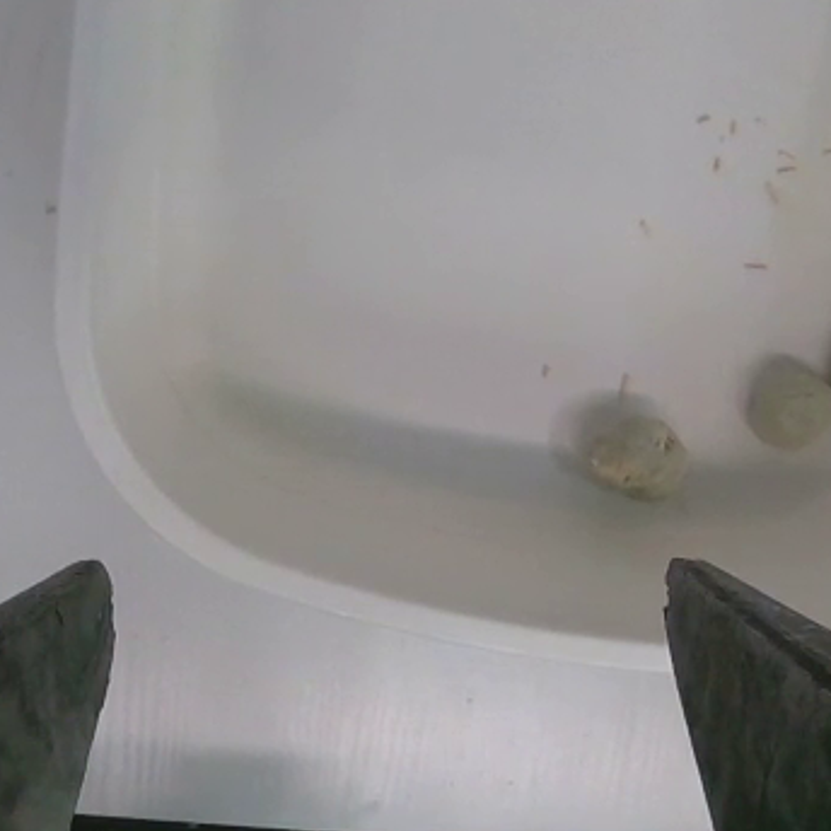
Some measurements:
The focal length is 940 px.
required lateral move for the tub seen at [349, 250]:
Left.
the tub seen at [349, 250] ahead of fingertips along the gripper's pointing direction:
189 millimeters.
